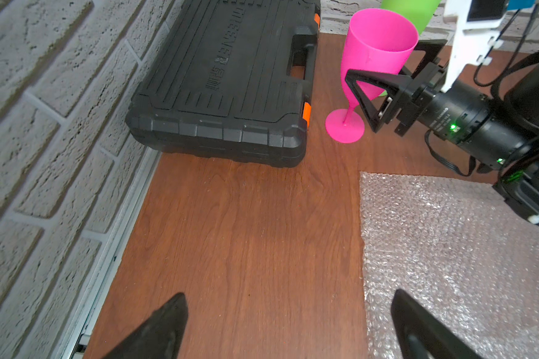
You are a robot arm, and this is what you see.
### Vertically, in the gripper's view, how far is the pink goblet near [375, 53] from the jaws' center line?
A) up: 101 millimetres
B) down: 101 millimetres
A) up: 101 millimetres

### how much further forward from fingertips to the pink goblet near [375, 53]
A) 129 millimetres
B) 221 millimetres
B) 221 millimetres

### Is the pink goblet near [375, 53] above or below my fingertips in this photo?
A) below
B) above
B) above

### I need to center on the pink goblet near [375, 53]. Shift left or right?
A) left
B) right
B) right

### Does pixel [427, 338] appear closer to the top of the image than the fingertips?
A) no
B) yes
A) no

